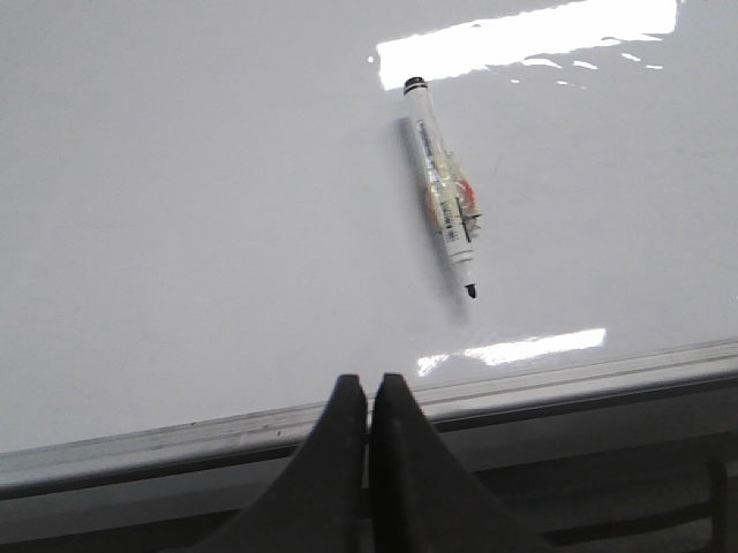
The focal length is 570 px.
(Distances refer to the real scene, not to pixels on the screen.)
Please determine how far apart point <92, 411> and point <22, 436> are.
4.0 centimeters
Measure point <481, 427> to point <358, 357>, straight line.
8.0 centimeters
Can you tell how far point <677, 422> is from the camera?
34.8 centimeters
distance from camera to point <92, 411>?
32.1 centimeters
